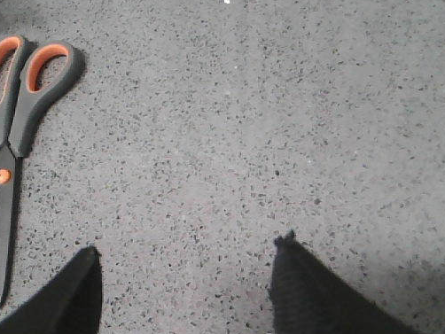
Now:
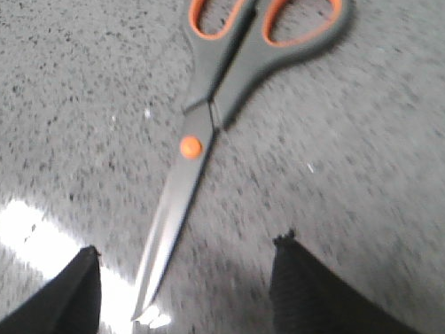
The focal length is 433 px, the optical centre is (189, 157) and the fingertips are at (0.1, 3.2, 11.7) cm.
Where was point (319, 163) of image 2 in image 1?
[93, 144]
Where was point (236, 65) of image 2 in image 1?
[16, 114]
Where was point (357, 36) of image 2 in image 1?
[93, 67]
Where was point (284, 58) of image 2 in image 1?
[47, 96]
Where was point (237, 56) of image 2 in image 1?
[15, 109]
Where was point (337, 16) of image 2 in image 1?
[68, 59]
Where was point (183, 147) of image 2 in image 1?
out of view
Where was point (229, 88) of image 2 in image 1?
[17, 130]
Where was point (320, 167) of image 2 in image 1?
[95, 146]
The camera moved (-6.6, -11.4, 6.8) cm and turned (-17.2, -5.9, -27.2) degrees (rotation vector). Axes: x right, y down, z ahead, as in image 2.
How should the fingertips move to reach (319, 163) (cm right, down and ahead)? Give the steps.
Match in image 1: (93, 144)
Lens distortion: small
Corrected for the turn = (93, 144) rotated by (17.2, 5.9, 27.2) degrees = (182, -21)
Disparity in y = -21 - 163 = -184 px
Pixels from centre = -21 - 157 = -178 px
Depth = (focal length * move down - pixels from centre * move ahead) / disparity = (433 * (-11.4) - (-178) * 6.8) / (-184) = (-4936.2 - (-1210.4)) / (-184) = -3725.8 / (-184) = 20.2 cm
Right of the camera = (x - centre x) * depth / focal length = (319 - 189) * 20.2 / 433 = 6.1 cm
Down from the camera = (y - centre y) * depth / focal length = (163 - 157) * 20.2 / 433 = 0.3 cm
Offset = (right, down, depth) - fingertips = (6.1, 0.3, 20.2) - (0.1, 3.2, 11.7) = (6.0, -2.9, 8.5) cm
Between the fingers? no
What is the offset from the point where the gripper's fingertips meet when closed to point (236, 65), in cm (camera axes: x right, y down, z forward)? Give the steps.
Match in image 1: (16, 114)
Lens distortion: small
Corrected for the turn = (16, 114) rotated by (17.2, 5.9, 27.2) degrees = (122, -89)
Disparity in y = -89 - 65 = -154 px
Pixels from centre = -89 - 157 = -246 px
Depth = (focal length * move down - pixels from centre * move ahead) / disparity = (433 * (-11.4) - (-246) * 6.8) / (-154) = (-4936.2 - (-1672.8)) / (-154) = -3263.4 / (-154) = 21.2 cm
Right of the camera = (x - centre x) * depth / focal length = (236 - 189) * 21.2 / 433 = 2.3 cm
Down from the camera = (y - centre y) * depth / focal length = (65 - 157) * 21.2 / 433 = -4.5 cm
Offset = (right, down, depth) - fingertips = (2.3, -4.5, 21.2) - (0.1, 3.2, 11.7) = (2.2, -7.7, 9.5) cm
Between the fingers? no
